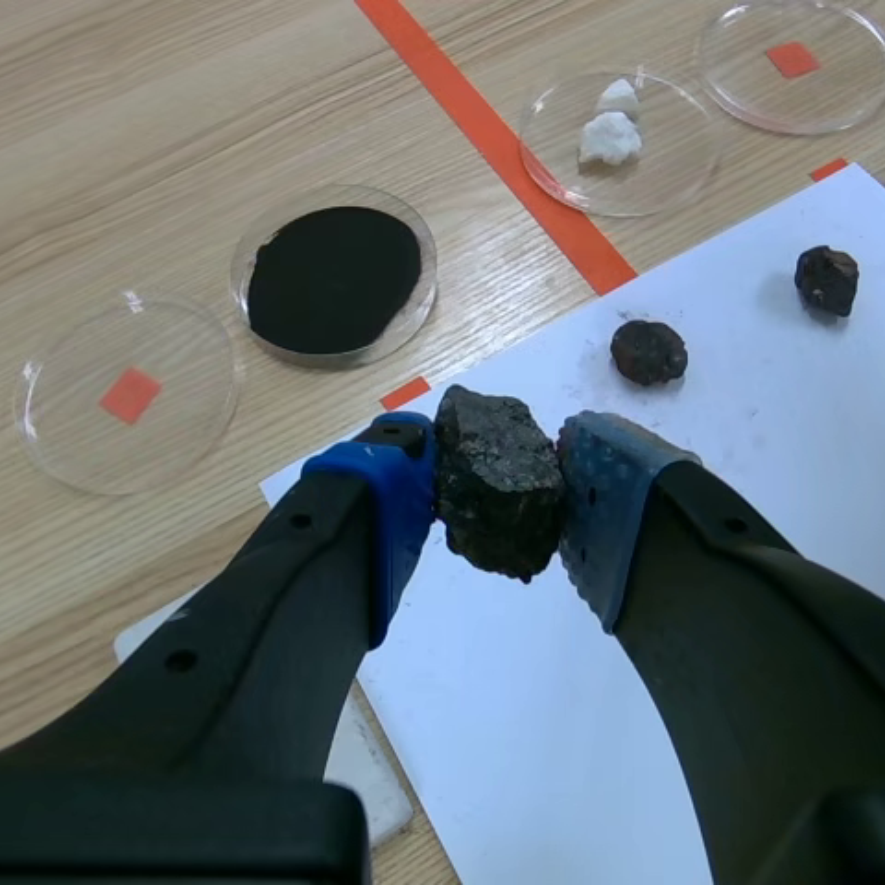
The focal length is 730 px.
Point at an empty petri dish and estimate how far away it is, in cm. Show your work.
Position in the image: (129, 391)
Opposite edges: (39, 465), (223, 331)
Size in the image = sqrt((223 - 39)^2 + (465 - 331)^2) = 228 px
Real size: about 9.4 cm
Depth = focal length * real size / size in the image = 730 * 9.4 / 228 = 30.1 cm
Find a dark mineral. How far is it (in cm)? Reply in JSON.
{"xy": [493, 476], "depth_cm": 13.5}
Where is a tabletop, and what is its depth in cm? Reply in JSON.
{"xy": [24, 185], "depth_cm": 36.6}
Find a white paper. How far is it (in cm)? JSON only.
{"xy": [797, 480], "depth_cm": 26.6}
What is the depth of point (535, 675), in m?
0.245
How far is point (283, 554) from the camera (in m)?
0.096
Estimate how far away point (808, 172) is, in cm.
32.5
